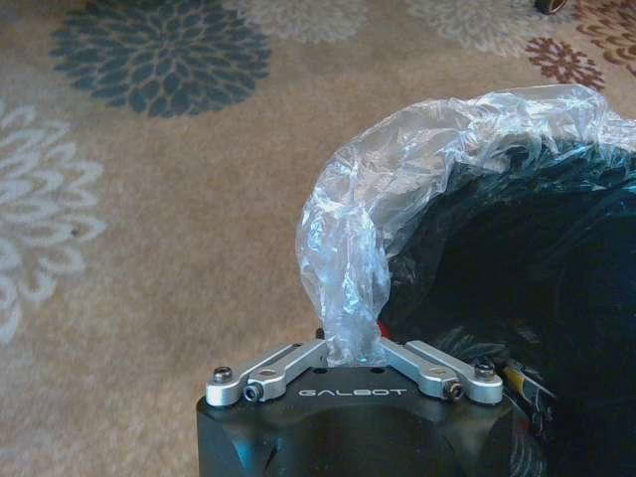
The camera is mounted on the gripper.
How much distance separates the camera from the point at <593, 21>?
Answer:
114.1 cm
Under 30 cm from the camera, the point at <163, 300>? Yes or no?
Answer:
No
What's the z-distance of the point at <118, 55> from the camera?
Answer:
68.2 cm
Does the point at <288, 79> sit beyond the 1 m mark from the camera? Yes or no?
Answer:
No
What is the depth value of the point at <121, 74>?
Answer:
66.2 cm
